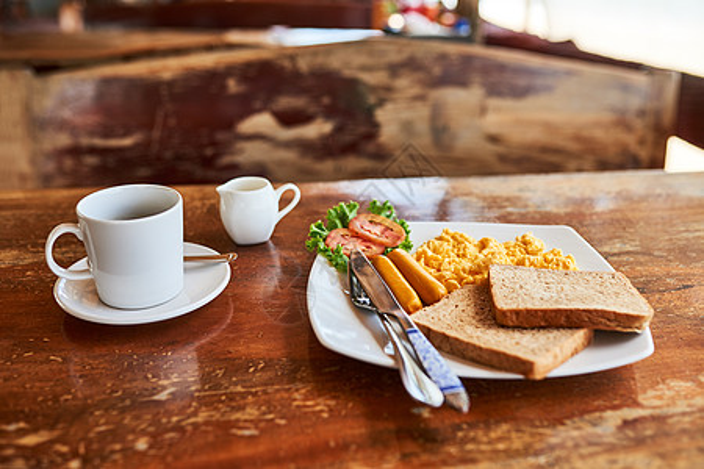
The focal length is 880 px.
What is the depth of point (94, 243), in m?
0.658
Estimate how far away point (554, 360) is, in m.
0.594
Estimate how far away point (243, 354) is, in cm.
64.7
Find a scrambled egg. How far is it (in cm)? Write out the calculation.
Pixel: (484, 254)
Endpoints: (416, 258), (571, 255)
Size in pixels = sqrt((571 - 416)^2 + (258 - 255)^2) = 155 px
Physical size: about 13.3 cm
Distance = focal length * physical size / size in pixels = 880 * 13.3 / 155 = 75.5 cm
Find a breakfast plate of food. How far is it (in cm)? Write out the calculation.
Pixel: (473, 296)
Endpoints: (307, 293), (651, 315)
Size in pixels = sqrt((651 - 307)^2 + (315 - 293)^2) = 345 px
Physical size: about 25.4 cm
Distance = focal length * physical size / size in pixels = 880 * 25.4 / 345 = 64.8 cm
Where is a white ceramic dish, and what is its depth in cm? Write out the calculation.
Pixel: (369, 332)
Endpoints: (310, 304), (648, 329)
Size in pixels = sqrt((648 - 310)^2 + (329 - 304)^2) = 339 px
Physical size: about 24.8 cm
Distance = focal length * physical size / size in pixels = 880 * 24.8 / 339 = 64.4 cm
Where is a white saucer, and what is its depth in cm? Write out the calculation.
Pixel: (182, 304)
Endpoints: (60, 305), (229, 280)
Size in pixels = sqrt((229 - 60)^2 + (305 - 280)^2) = 171 px
Physical size: about 13.5 cm
Distance = focal length * physical size / size in pixels = 880 * 13.5 / 171 = 69.5 cm
